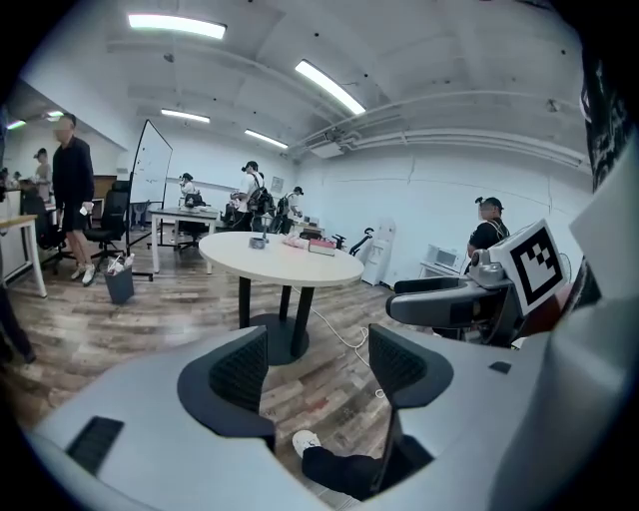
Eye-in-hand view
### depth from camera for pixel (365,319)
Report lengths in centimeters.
171.0 centimeters

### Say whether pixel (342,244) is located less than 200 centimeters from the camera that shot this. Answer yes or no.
No

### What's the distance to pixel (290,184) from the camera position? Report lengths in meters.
5.834 meters

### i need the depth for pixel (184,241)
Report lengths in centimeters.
242.7 centimeters

